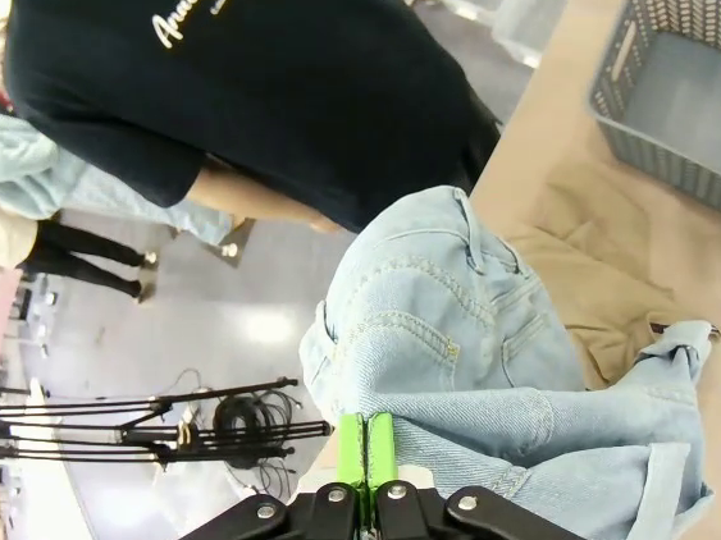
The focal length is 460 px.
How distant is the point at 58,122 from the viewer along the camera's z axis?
358 mm

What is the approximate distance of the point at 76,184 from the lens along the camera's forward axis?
134.7 cm

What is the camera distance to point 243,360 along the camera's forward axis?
6.037ft

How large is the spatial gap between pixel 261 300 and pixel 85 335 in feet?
5.375

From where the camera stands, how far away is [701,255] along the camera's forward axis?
38.7 centimetres

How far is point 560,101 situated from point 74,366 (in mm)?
3179

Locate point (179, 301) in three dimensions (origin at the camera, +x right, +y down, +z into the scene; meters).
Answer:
(-0.868, 0.152, 2.127)

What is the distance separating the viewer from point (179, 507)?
5.662ft

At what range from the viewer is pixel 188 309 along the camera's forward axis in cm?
208.2

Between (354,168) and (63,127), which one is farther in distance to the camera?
(354,168)

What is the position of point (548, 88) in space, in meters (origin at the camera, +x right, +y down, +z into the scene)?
(0.235, -0.224, 0.518)

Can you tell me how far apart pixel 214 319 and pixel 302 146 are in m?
1.642

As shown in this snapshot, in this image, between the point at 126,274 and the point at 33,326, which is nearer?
the point at 126,274

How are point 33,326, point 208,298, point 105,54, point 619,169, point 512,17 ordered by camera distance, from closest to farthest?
point 105,54 → point 619,169 → point 512,17 → point 208,298 → point 33,326

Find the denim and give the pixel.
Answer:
[474, 365]

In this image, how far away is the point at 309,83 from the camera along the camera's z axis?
44.0cm

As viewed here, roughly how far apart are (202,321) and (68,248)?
30.39 inches

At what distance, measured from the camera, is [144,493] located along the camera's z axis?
214.5 cm
